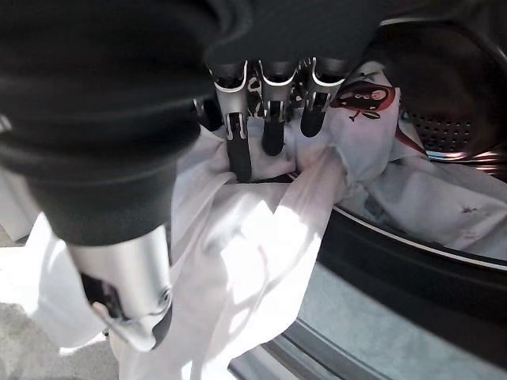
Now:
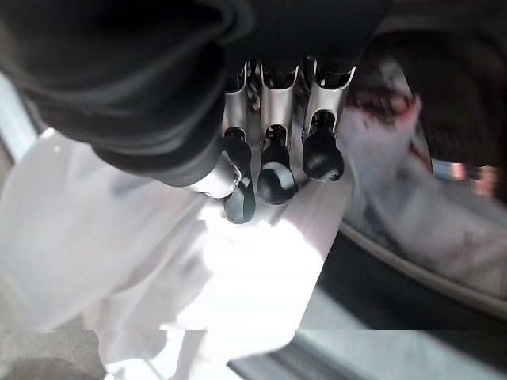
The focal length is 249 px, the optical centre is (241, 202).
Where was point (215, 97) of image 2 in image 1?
on the gripper
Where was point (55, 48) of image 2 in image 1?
on the gripper
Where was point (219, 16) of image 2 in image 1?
on the gripper
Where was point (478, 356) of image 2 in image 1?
[487, 320]
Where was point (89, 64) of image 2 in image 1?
on the gripper
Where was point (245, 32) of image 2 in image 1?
on the gripper
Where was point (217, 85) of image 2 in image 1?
on the gripper
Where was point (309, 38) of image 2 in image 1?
on the gripper
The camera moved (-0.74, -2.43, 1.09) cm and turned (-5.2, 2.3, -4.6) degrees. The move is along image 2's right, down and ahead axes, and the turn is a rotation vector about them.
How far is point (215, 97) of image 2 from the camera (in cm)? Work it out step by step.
In image 1: it moves with the camera, so can't triangulate
Depth ≈ 6.4 cm
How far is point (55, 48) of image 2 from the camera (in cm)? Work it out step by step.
In image 1: it moves with the camera, so can't triangulate
Depth ≈ 4.0 cm
